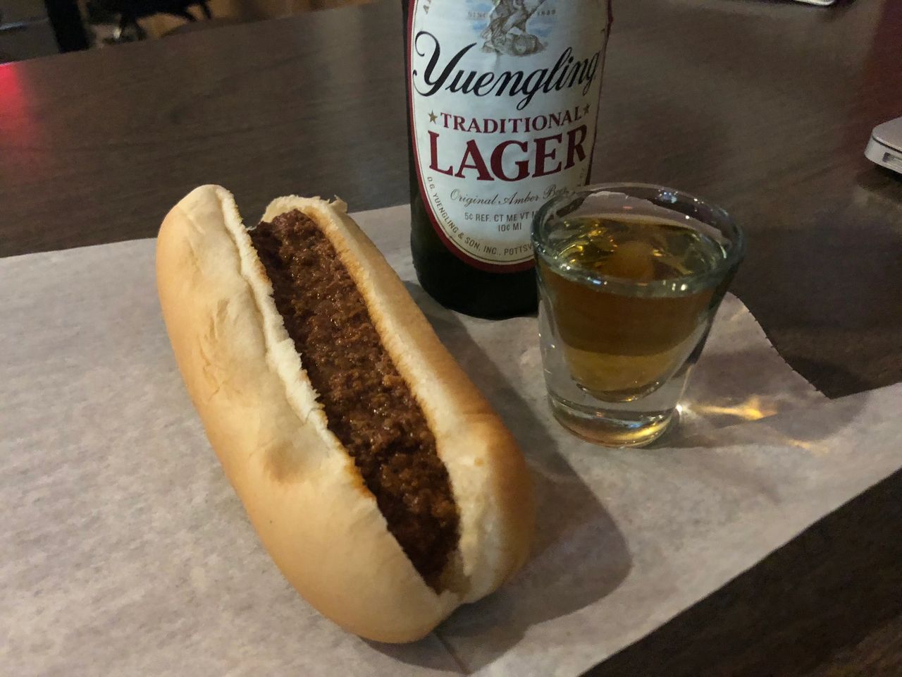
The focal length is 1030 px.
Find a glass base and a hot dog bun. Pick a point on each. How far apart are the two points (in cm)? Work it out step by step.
Glass base: at (614, 424), depth ≈ 27.0 cm
Hot dog bun: at (298, 431), depth ≈ 24.0 cm
Difference in the image plane ≈ 7.8 cm
Depth difference = 27.0 − 24.0 = 3.0 cm
Distance = √(difference in the image plane² + depth difference²) = √(7.8² + 3.0²) = 8.4 cm
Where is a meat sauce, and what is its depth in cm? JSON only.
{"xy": [360, 389], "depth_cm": 25.2}
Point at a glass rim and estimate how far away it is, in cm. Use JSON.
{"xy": [682, 196], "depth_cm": 27.5}
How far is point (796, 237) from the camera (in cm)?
34.8
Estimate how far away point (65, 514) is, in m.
0.255
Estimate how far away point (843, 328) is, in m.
0.303
